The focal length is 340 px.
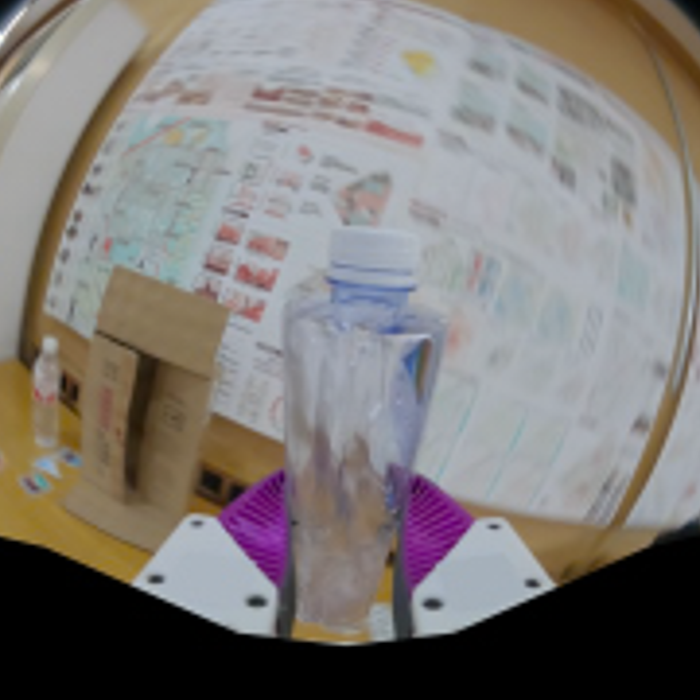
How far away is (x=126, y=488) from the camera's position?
1.646ft

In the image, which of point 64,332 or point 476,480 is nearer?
point 476,480

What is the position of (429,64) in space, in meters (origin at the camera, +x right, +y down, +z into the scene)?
(0.189, -0.661, 0.560)

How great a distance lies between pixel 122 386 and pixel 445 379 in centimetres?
54.9

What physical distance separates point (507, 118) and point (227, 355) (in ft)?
2.583

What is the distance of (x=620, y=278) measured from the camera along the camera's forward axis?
578mm

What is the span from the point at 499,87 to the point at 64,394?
138.6cm

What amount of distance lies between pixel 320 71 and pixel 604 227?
739 mm

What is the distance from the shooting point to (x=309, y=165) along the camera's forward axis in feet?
1.944

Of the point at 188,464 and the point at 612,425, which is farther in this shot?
the point at 612,425

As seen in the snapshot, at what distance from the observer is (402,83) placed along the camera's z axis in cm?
56.9

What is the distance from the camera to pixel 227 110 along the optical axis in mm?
590

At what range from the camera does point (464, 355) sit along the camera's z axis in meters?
0.608

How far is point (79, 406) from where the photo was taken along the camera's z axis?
65.3cm

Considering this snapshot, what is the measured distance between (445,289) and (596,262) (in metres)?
0.375

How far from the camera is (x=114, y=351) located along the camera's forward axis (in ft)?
1.369

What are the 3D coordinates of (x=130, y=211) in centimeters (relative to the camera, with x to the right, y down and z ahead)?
(-51.0, -31.5, 61.8)

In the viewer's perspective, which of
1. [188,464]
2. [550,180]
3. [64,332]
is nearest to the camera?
[188,464]

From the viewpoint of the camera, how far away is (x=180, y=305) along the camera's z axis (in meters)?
0.438

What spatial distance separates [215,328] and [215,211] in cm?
30.4

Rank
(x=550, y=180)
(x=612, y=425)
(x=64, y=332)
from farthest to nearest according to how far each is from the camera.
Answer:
(x=64, y=332)
(x=612, y=425)
(x=550, y=180)

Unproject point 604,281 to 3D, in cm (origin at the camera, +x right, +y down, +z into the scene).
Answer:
(56.3, -14.3, 58.1)

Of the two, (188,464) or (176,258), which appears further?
(176,258)
